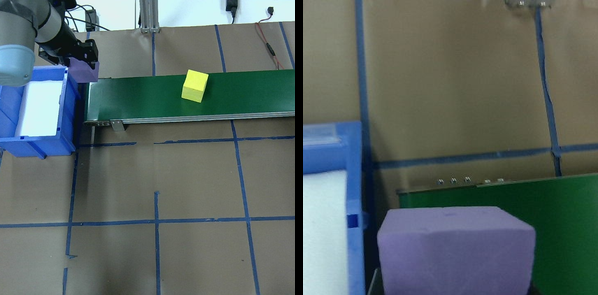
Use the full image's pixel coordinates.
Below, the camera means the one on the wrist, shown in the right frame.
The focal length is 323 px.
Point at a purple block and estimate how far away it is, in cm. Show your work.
Position in the image: (455, 265)
Endpoints: (381, 270), (532, 270)
Span in the image = 532 - 381 = 151 px
True span ~ 6.7 cm
Depth = focal length * true span / span in the image = 323 * 6.7 / 151 = 14.3 cm
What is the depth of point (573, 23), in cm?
45.4
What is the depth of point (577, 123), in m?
0.433
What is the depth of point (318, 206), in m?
0.349
